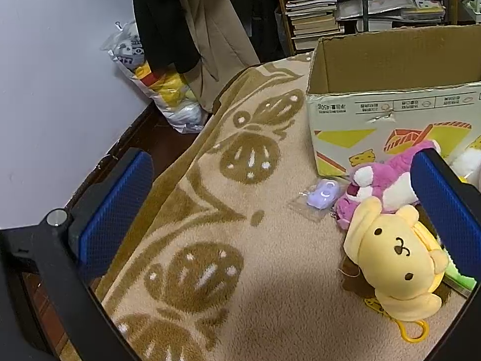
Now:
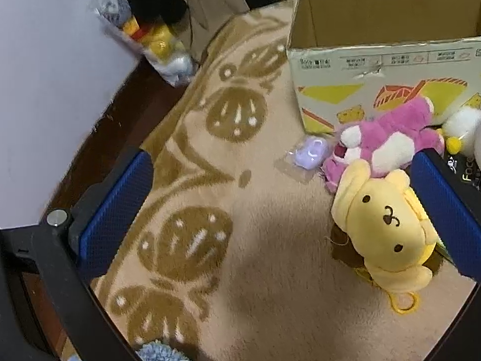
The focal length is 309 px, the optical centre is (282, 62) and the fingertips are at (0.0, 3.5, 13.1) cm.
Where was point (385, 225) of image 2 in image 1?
[396, 255]
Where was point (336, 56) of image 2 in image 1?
[351, 101]
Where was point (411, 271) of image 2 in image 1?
[421, 299]
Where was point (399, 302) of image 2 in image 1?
[408, 331]
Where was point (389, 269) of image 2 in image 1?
[399, 297]
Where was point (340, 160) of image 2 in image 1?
[352, 198]
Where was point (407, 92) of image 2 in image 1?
[416, 136]
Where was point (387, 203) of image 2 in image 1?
[397, 235]
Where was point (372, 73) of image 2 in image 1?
[384, 117]
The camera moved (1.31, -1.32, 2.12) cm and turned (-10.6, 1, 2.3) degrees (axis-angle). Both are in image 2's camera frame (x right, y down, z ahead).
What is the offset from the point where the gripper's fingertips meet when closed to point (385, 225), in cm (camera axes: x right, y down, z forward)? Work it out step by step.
Match in image 1: (396, 255)
Lens distortion: too large to triangulate
Depth by eye ≈ 19.4 cm
Right of the camera ≈ 7.5 cm
Down from the camera ≈ 11.9 cm
Offset = (right, down, depth) - fingertips = (7.5, 11.9, 19.4) - (0.0, 3.5, 13.1) = (7.5, 8.4, 6.3) cm
Between the fingers? no
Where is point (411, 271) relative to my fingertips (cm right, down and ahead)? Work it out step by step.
Match in image 1: (421, 299)
Lens distortion: too large to triangulate
Depth by eye ≈ 17.6 cm
Right of the camera ≈ 9.6 cm
Down from the camera ≈ 15.6 cm
Offset = (right, down, depth) - fingertips = (9.6, 15.6, 17.6) - (0.0, 3.5, 13.1) = (9.6, 12.1, 4.5) cm
Between the fingers? no
